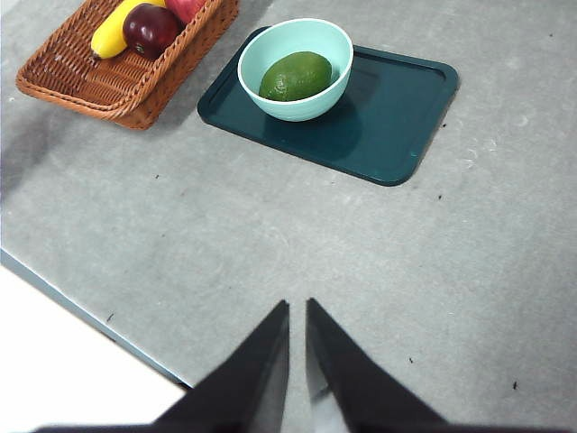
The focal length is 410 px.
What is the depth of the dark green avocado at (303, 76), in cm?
42.2
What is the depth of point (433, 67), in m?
0.443
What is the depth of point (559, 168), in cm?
37.1
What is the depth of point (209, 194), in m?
0.430
